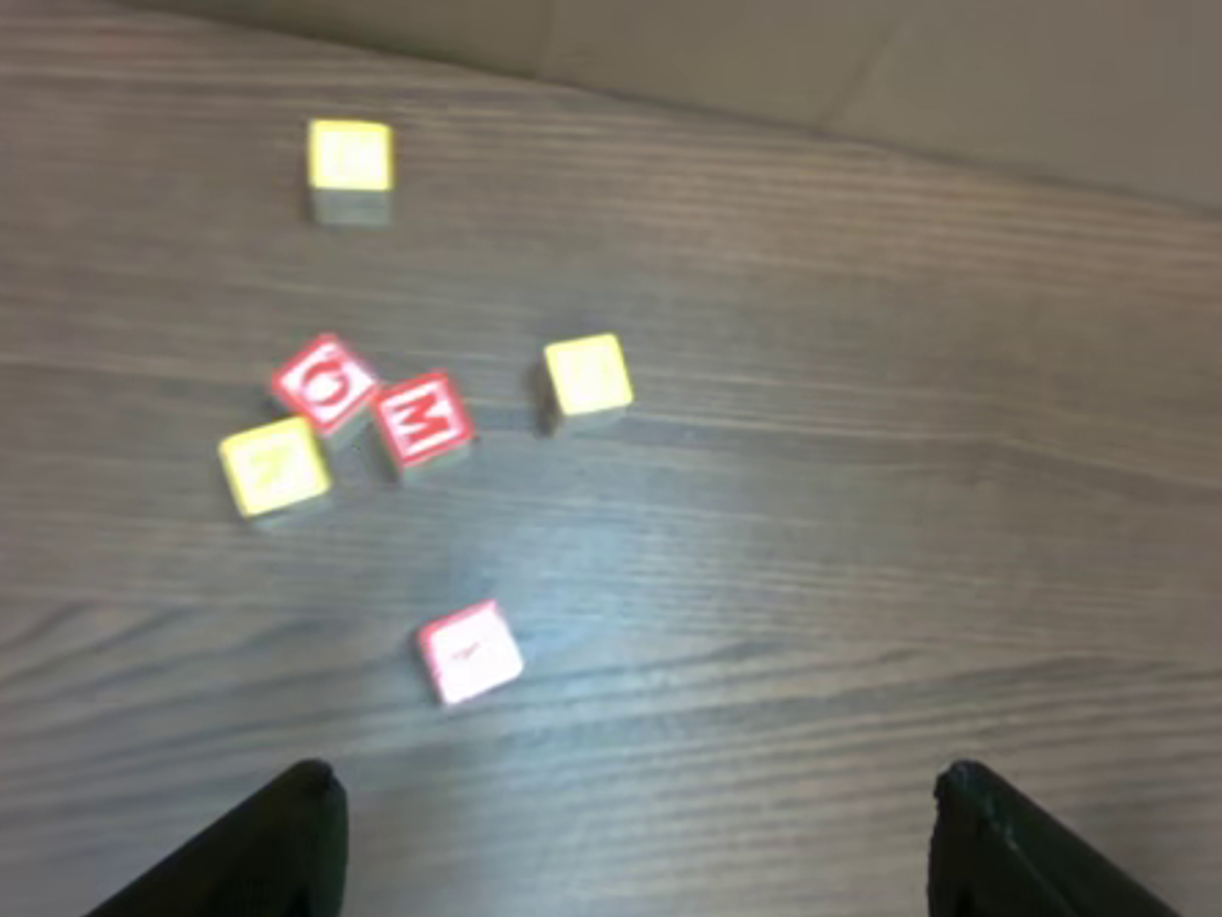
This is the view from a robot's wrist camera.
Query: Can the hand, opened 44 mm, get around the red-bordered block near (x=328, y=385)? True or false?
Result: True
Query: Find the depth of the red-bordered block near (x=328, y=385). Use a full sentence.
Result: The distance from the camera to the red-bordered block near (x=328, y=385) comes out to 328 mm.
